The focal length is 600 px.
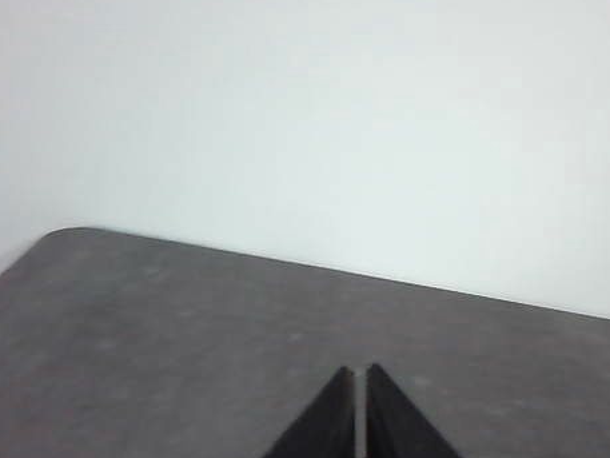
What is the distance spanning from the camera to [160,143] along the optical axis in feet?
2.350

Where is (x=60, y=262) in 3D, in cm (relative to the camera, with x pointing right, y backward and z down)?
(-26.8, -70.0, 3.7)

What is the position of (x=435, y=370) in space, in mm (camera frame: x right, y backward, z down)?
(138, -628, 150)

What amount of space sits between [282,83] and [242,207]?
0.159m

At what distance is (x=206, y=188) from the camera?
0.737 metres

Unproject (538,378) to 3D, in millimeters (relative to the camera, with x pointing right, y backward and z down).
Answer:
(257, -646, 165)

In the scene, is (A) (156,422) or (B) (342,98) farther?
(B) (342,98)

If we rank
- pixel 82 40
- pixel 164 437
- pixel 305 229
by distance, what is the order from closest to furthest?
pixel 164 437 < pixel 82 40 < pixel 305 229

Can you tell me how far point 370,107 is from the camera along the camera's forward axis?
26.95 inches

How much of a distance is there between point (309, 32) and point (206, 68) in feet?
0.392

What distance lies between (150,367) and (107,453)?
103mm

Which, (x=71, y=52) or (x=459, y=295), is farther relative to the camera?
(x=459, y=295)

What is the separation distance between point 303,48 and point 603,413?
1.648 feet

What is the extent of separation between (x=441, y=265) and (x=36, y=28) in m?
0.532

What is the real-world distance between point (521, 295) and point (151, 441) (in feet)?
1.661

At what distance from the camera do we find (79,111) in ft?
2.315

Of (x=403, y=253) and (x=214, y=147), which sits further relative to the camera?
(x=403, y=253)

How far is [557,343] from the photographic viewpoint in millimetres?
722

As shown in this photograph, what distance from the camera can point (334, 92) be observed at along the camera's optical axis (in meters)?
0.681

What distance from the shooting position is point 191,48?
671mm

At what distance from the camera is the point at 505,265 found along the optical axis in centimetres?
76.2

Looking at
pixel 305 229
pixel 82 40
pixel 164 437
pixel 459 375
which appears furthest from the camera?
pixel 305 229

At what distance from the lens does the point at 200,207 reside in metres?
0.747
